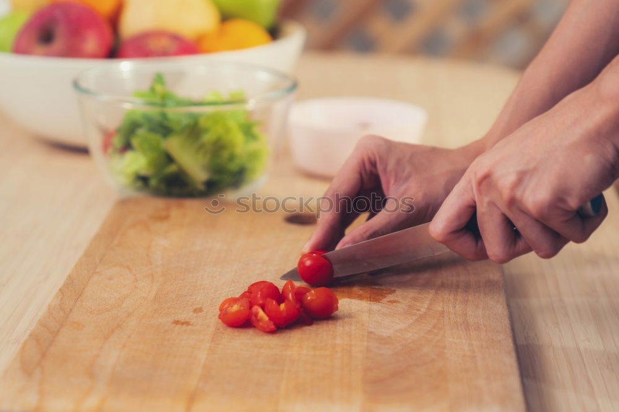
[request] Whats the length of the red apple seen at 156,46
[reply] around 7.9cm
[request] Size comparison between the tomato slice pile seen at 277,306 and the white ceramic bowl seen at 346,128, please. Which is bigger?
[reply] the white ceramic bowl
[request] Need to know how long the salad greens seen at 186,147 is before moving on.
[reply] around 14.6cm
[request] Work out whether the tomato slice pile seen at 277,306 or the red apple seen at 156,46 is the more distant one.
[reply] the red apple
[request] Report the depth value at the white ceramic bowl seen at 346,128.
[reply] around 112.3cm
